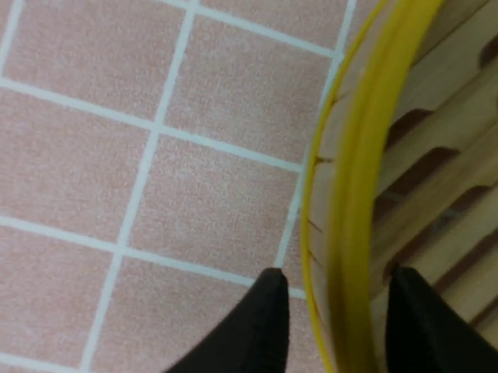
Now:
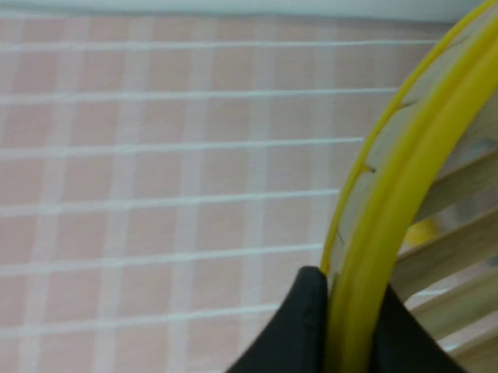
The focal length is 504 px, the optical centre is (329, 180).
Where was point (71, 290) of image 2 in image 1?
out of view
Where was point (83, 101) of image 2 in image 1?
out of view
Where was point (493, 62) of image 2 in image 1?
moved
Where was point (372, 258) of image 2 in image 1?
moved
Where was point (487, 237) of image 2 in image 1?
moved
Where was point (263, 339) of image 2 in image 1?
on the gripper
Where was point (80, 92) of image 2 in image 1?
out of view
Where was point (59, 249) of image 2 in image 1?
out of view
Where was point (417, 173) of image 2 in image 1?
moved
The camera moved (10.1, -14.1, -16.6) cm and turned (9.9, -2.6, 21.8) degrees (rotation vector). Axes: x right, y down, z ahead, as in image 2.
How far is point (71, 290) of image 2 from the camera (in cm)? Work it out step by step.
Same point in image 1: out of view, so can't triangulate
Estimated depth ≈ 33.4 cm
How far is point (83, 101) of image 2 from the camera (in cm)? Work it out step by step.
Same point in image 1: out of view, so can't triangulate
Estimated depth ≈ 36.1 cm
